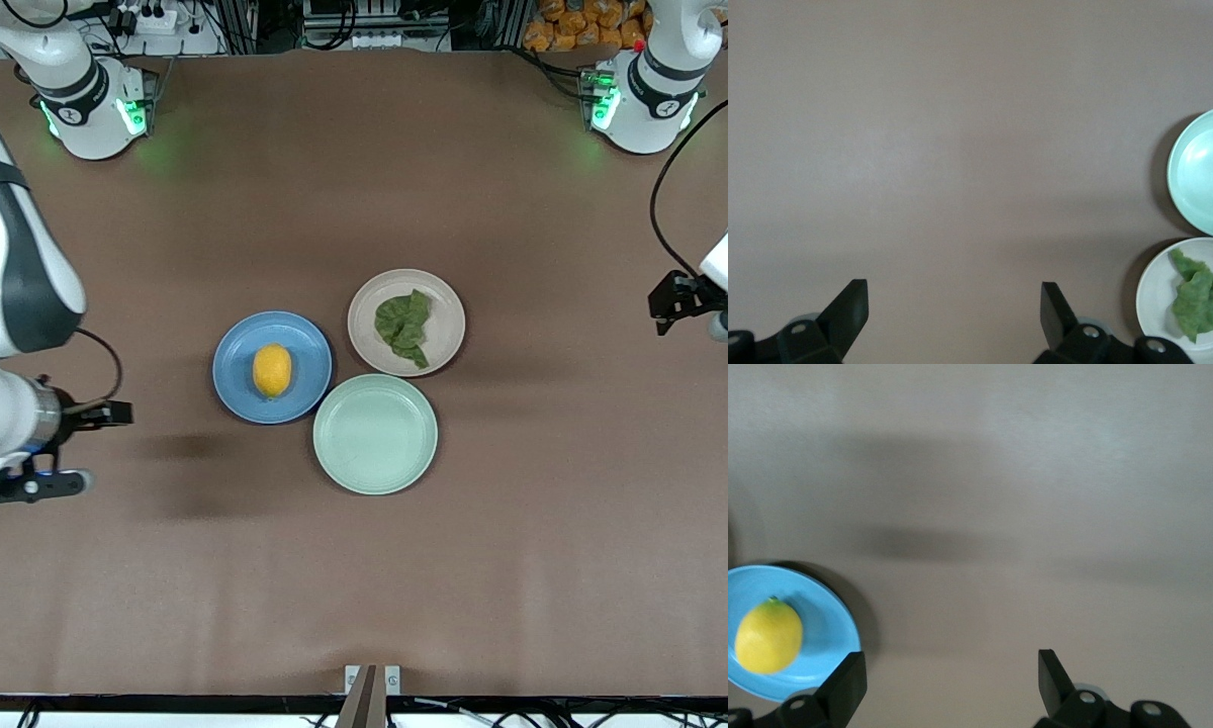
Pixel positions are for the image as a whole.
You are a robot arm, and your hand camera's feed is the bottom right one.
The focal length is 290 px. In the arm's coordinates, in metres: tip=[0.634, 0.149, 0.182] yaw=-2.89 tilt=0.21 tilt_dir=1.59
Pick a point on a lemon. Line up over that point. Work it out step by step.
Lemon: pixel (769, 635)
Spot straight below the gripper: (969, 548)
Gap right in the image ≈ -0.216 m
Gap up in the image ≈ -0.081 m
Image right, in the arm's axes = (cos(yaw), sin(yaw)) = (cos(-2.89), sin(-2.89)) = (-0.969, -0.249)
Image up, in the arm's axes = (-sin(yaw), cos(yaw)) = (0.249, -0.969)
Move = gap right × image right + gap up × image up = -0.216 × (-0.969, -0.249) + (-0.081) × (0.249, -0.969) = (0.189, 0.132) m
Goal = tip + move = (0.634, 0.149) + (0.189, 0.132) = (0.823, 0.281) m
Distance to move = √(0.189² + 0.132²) = 0.231 m
Lined up before the move (within 0.02 m)? 0.231 ≥ 0.02, so no
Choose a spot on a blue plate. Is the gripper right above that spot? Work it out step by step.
Blue plate: pixel (831, 619)
Spot straight below the gripper: (969, 548)
Gap right in the image ≈ -0.173 m
Gap up in the image ≈ -0.089 m
Image right, in the arm's axes = (cos(yaw), sin(yaw)) = (cos(-2.89), sin(-2.89)) = (-0.969, -0.249)
Image up, in the arm's axes = (-sin(yaw), cos(yaw)) = (0.249, -0.969)
Move = gap right × image right + gap up × image up = -0.173 × (-0.969, -0.249) + (-0.089) × (0.249, -0.969) = (0.145, 0.129) m
Goal = tip + move = (0.634, 0.149) + (0.145, 0.129) = (0.779, 0.278) m
Distance to move = √(0.145² + 0.129²) = 0.194 m
Lined up (within 0.02 m)? 0.194 ≥ 0.02, so no
